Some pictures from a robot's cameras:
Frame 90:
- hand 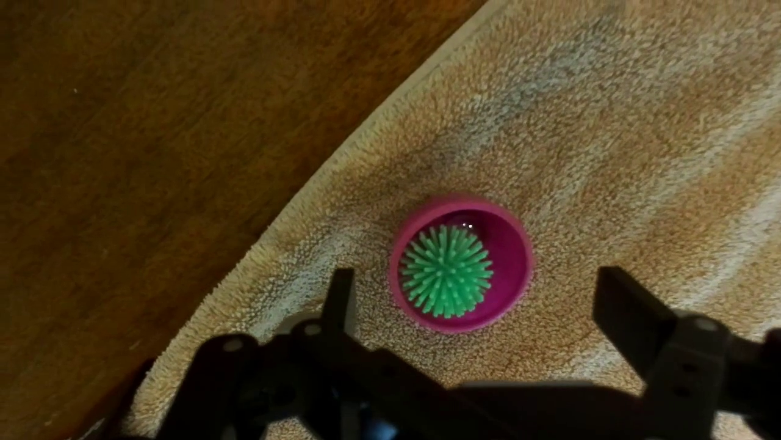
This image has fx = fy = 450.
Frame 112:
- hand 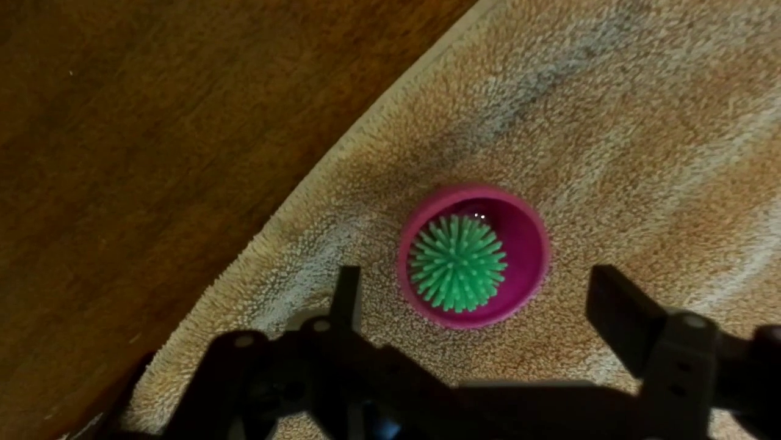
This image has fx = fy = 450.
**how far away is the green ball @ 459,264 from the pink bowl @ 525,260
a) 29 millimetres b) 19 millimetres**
a)

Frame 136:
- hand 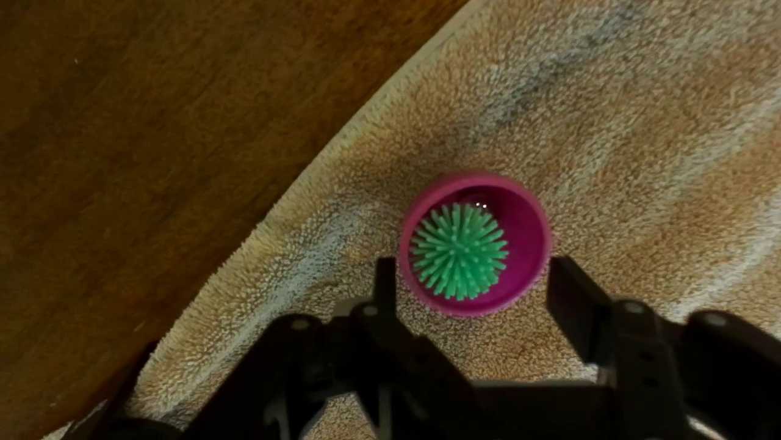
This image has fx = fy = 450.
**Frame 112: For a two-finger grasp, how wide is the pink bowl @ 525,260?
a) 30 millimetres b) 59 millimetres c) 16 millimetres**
b)

